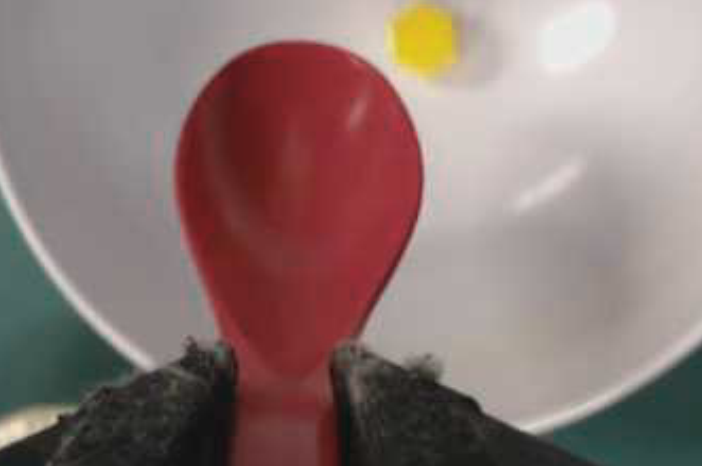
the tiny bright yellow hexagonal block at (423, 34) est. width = 1.4 centimeters
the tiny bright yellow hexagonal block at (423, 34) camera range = 27.9 centimeters
